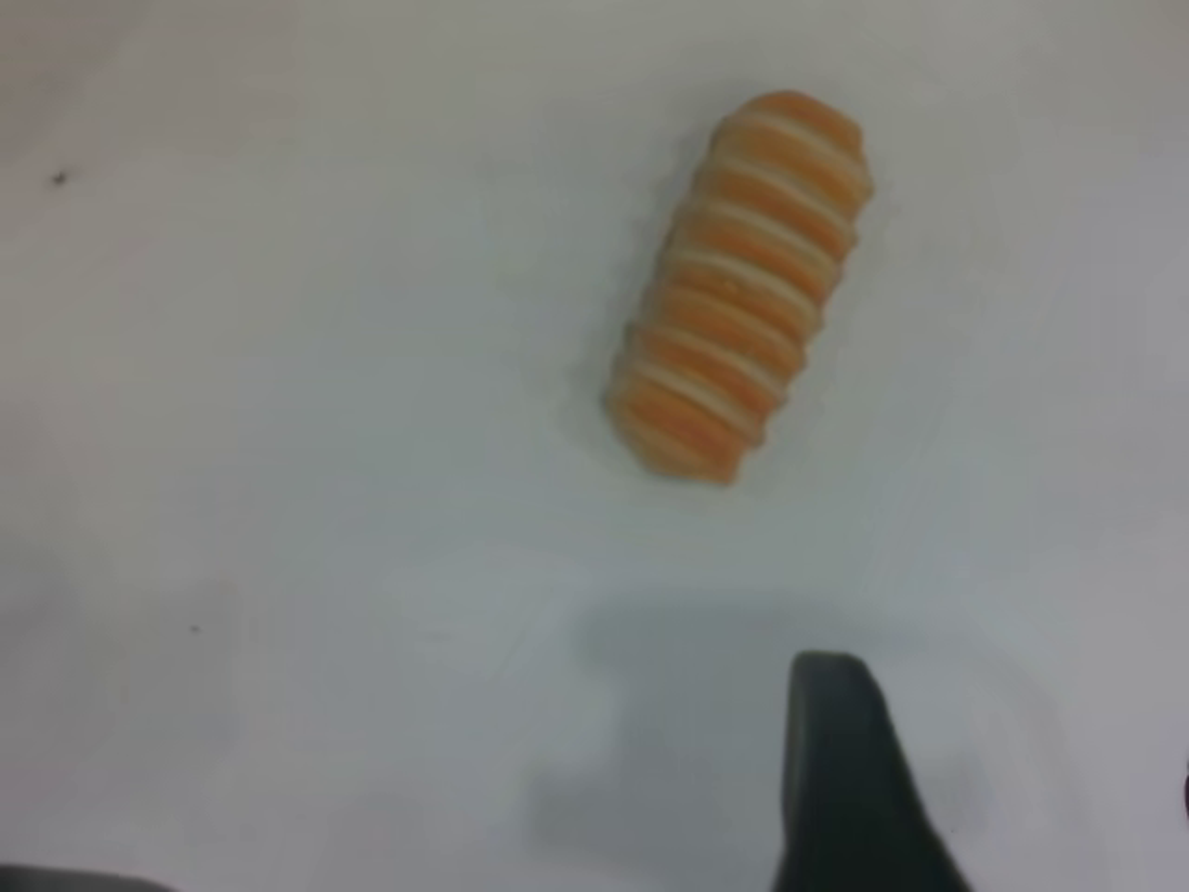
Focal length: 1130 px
To grasp the bread located at <762, 240>, what opening width is needed? Use centimeters.

About 6.1 cm

Quick question, how long is the bread located at <762, 240>? Use centimeters.

About 14.3 cm

